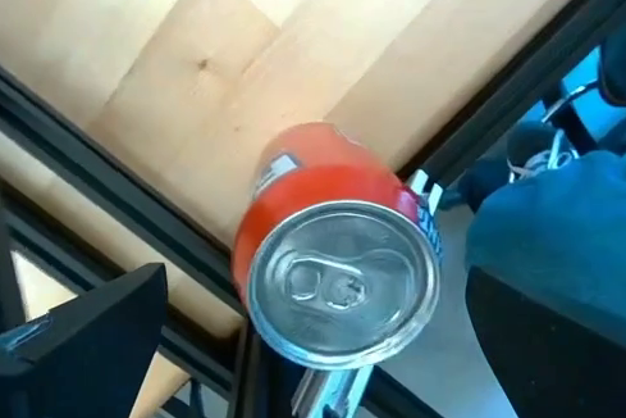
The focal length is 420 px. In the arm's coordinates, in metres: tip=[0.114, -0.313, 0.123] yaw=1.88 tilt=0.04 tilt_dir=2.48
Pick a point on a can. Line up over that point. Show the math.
Can: at (336, 249)
Spot straight below the gripper: (301, 274)
Error right in the picture ≈ 0.009 m
Error up in the picture ≈ 0.008 m
Picture right, in the arm's axes = (cos(yaw), sin(yaw)) = (cos(1.88), sin(1.88)) = (-0.304, 0.953)
Picture up, in the arm's axes = (-sin(yaw), cos(yaw)) = (-0.953, -0.304)
Move = error right × picture right + error up × picture up = 0.009 × (-0.304, 0.953) + 0.008 × (-0.953, -0.304) = (-0.010, 0.006) m
Goal = tip + move = (0.114, -0.313) + (-0.010, 0.006) = (0.104, -0.307) m
Distance to move = √((-0.010)² + 0.006²) = 0.012 m
Lined up to begin with (within 0.02 m)? 0.012 < 0.02, so yes
